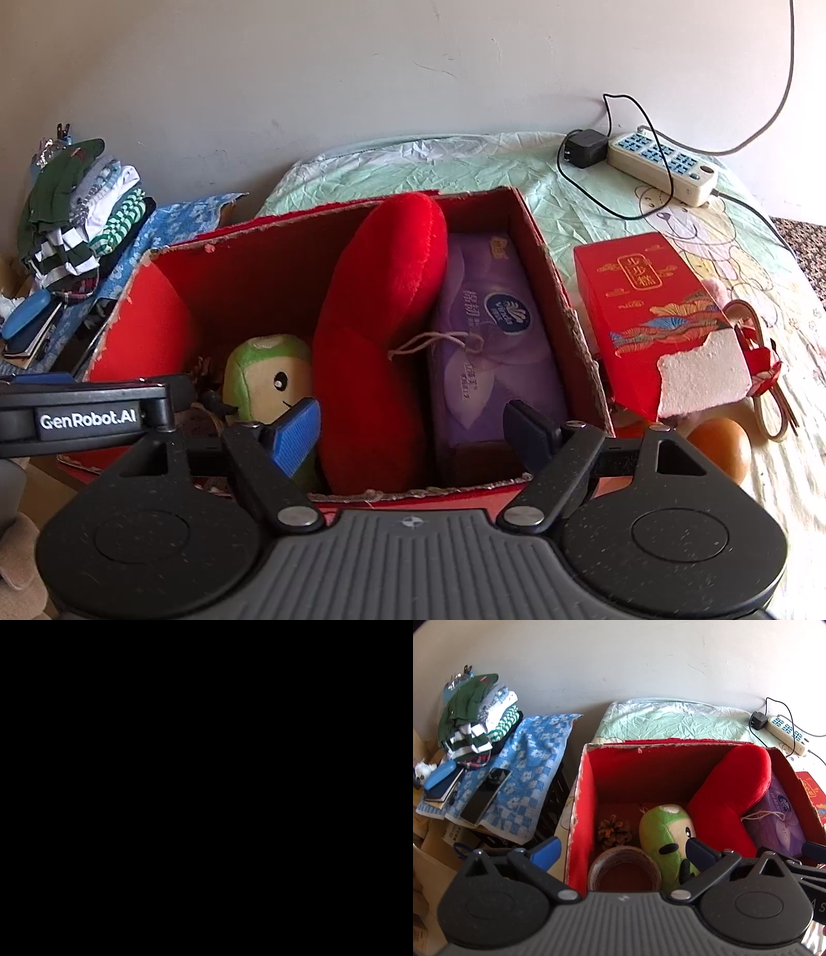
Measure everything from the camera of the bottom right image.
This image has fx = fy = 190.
- Estimate the depth separation of the blue checked towel @ column 529, row 765 relative to the red plush cushion @ column 730, row 798. Measure in centimetres.
- approximately 20.0cm
- how far is the green plush toy @ column 666, row 829 from the red plush cushion @ column 730, row 798 in real life
Measure in centimetres.
- approximately 8.3cm
- What's the depth of the green plush toy @ column 666, row 829 in this frame in centimetres?
- approximately 20.2cm
- Where along the depth axis is the tape roll @ column 624, row 863, counting from the camera in centimetres?
- approximately 24.4cm
- Guess how far the red cardboard box @ column 580, row 801 is from the lens. Measure in centimetres.
- approximately 17.7cm
- So how far away from us is the surface at column 528, row 875 in this picture in centimetres?
- approximately 6.6cm
- I want to know how far the phone @ column 485, row 798 is from the camera. Measure in centimetres.
- approximately 33.4cm
